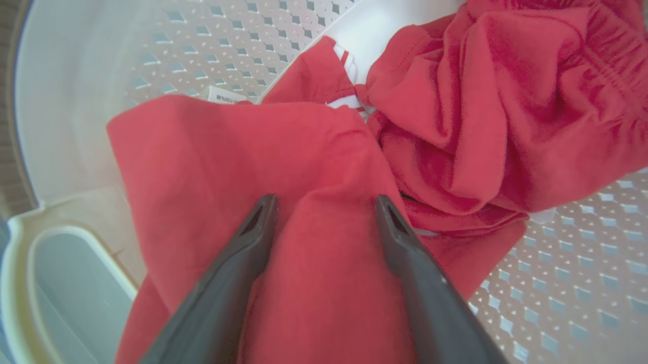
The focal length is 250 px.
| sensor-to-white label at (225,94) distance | 0.18m |
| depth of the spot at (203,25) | 0.13m |
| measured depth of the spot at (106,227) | 0.12m |
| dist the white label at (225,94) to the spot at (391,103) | 0.12m |
